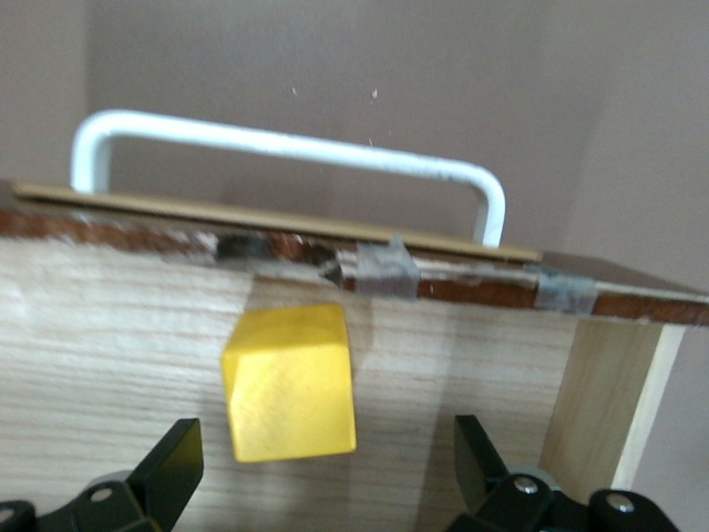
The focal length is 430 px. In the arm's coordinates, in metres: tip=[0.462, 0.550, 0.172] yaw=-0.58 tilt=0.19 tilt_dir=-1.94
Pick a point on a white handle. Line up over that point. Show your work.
White handle: at (283, 150)
Spot straight below the gripper: (329, 423)
Offset right in the picture ≈ -0.014 m
Offset up in the picture ≈ 0.101 m
Picture right, in the arm's axes = (cos(yaw), sin(yaw)) = (cos(-0.58), sin(-0.58)) = (0.836, -0.548)
Picture up, in the arm's axes = (-sin(yaw), cos(yaw)) = (0.548, 0.836)
Move = offset right × picture right + offset up × picture up = -0.014 × (0.836, -0.548) + 0.101 × (0.548, 0.836) = (0.044, 0.092) m
New position = tip + move = (0.462, 0.550) + (0.044, 0.092) = (0.506, 0.642) m
Length of the move = √(0.044² + 0.092²) = 0.102 m
Lined up before the move (within 0.02 m)? 0.102 ≥ 0.02, so no
